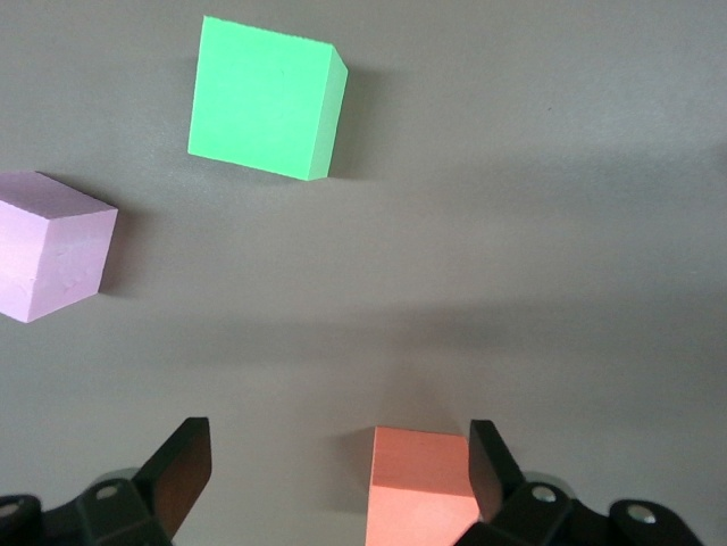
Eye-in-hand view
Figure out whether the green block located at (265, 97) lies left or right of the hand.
left
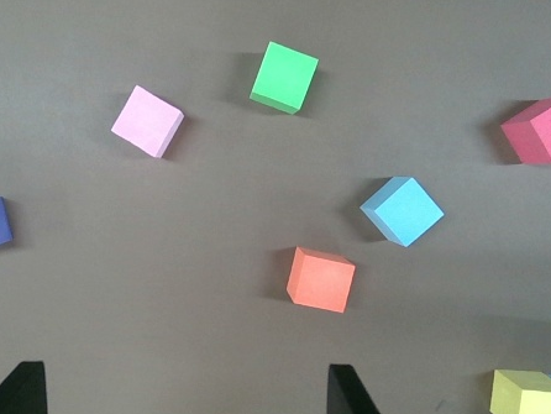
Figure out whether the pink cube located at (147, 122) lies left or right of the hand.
left
